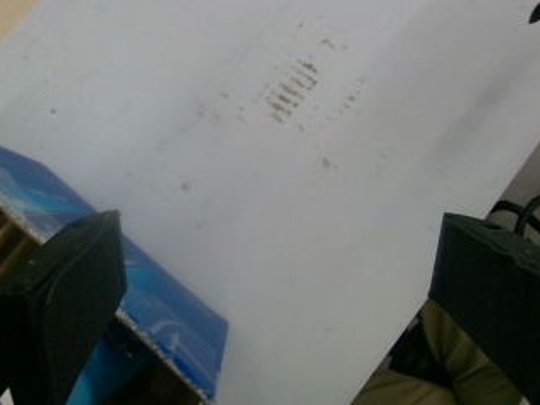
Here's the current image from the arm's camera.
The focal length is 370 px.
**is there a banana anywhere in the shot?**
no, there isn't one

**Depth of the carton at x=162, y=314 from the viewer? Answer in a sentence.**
The depth of the carton at x=162, y=314 is 225mm.

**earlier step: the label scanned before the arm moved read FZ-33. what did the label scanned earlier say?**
the label read FZ-33.

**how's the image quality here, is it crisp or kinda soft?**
it's a bit soft and grainy, but the main shapes are still easy to make out.

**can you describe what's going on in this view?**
two dark gripper jaws frame the lower left and right of the view, over a white surface with some brownish scuff marks. an open blue cardboard box sits at the lower left, partly behind the left jaw. past the surface's edge at the lower right there's some khaki fabric and a black cable.

